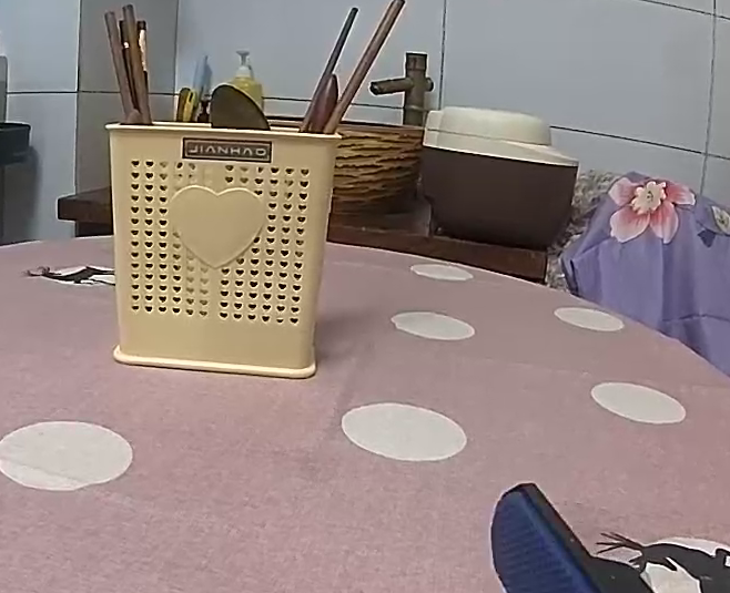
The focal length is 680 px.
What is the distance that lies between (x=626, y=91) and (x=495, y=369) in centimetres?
105.5

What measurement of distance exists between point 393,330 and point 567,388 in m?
0.152

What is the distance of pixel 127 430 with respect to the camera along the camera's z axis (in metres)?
0.339

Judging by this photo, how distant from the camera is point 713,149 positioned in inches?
51.61

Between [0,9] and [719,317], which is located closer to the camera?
[719,317]

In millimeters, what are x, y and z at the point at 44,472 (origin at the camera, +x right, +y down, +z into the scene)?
(-147, 84, 287)

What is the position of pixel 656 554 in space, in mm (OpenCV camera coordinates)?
(139, 115, 278)

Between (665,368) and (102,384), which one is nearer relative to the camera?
(102,384)

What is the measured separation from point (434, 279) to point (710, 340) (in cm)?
43.1

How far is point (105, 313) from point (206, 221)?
17.4cm

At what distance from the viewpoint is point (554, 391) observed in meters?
0.459

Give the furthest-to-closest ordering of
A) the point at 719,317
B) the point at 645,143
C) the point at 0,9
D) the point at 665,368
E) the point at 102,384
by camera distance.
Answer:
the point at 645,143
the point at 0,9
the point at 719,317
the point at 665,368
the point at 102,384

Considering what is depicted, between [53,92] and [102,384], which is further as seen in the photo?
[53,92]

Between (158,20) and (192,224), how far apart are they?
1115 mm

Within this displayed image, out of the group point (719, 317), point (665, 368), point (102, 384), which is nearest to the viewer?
point (102, 384)

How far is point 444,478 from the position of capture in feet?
1.100

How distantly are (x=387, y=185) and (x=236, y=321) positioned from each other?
2.304 feet

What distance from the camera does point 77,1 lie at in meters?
1.031

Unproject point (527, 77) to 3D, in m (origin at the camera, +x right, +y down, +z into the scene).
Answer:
(0.351, -0.446, 1.342)

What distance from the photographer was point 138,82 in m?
0.432

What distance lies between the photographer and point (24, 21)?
3.446 feet

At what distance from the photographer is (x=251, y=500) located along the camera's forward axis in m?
0.295

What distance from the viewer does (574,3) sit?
1.285 m
